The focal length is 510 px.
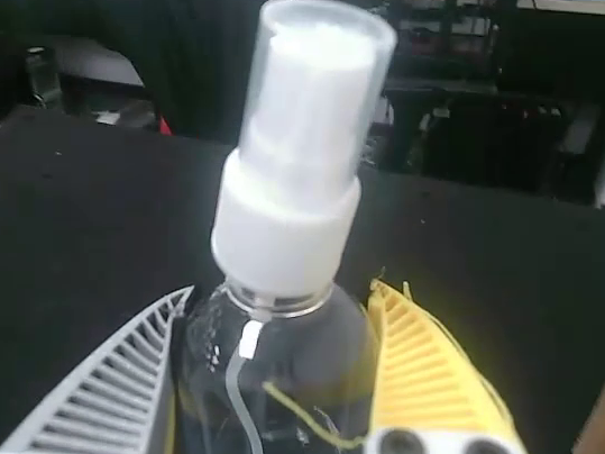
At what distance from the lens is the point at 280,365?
0.304ft

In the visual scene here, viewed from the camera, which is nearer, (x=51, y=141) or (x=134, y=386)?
(x=134, y=386)

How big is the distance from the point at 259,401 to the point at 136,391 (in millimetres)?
22

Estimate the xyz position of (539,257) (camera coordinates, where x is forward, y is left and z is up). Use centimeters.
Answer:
(38.4, -17.2, -2.2)

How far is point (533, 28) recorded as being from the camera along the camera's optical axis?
5.365 feet

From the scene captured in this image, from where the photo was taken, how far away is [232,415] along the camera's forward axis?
0.312 ft

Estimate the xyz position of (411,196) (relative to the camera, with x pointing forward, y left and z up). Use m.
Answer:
(0.455, -0.096, 0.027)

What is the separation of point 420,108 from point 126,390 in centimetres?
112.0

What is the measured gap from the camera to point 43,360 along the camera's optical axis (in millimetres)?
279

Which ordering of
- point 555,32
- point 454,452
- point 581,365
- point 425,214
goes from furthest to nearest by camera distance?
1. point 555,32
2. point 425,214
3. point 581,365
4. point 454,452

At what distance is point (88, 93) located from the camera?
6.619 ft

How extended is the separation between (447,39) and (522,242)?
1.067 meters

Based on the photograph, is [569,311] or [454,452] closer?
[454,452]

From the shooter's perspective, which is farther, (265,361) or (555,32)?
(555,32)

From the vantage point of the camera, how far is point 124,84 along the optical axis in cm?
198.8

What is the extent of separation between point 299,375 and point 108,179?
16.31 inches

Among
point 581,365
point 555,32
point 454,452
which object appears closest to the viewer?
point 454,452

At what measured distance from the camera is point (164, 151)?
514mm

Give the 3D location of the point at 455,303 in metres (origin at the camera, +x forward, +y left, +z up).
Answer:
(0.338, -0.098, -0.050)

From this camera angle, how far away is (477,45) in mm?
1341

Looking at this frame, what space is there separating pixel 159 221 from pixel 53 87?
5.907 feet

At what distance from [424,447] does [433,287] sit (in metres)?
0.283

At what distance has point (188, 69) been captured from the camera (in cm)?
69.1
